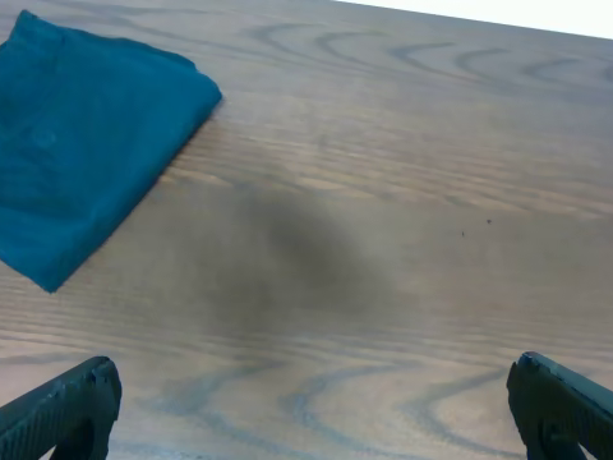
Which lies at a shorter distance from the camera: the spot at pixel (402, 128) or the spot at pixel (374, 308)?
Answer:
The spot at pixel (374, 308).
Determine whether the spot at pixel (230, 286) is positioned at a distance of less than 7 inches from the camera. Reply YES or NO.
Answer:
NO.
camera to the spot at pixel (337, 61) distance pls
Don't use digits.
Answer:
Twenty-two inches.
Find the distance between the spot at pixel (374, 308) and the spot at pixel (230, 286). Don't use digits.
Answer:
Six inches.
Which is the far one, the spot at pixel (539, 129) or the spot at pixel (263, 349)?
Answer:
The spot at pixel (539, 129).
What distance separates the spot at pixel (545, 441) from the camera? Don't use digits.
Answer:
Three inches.
need distance the spot at pixel (545, 441) to the spot at pixel (402, 128)
Don't use digits.
Answer:
Nineteen inches.
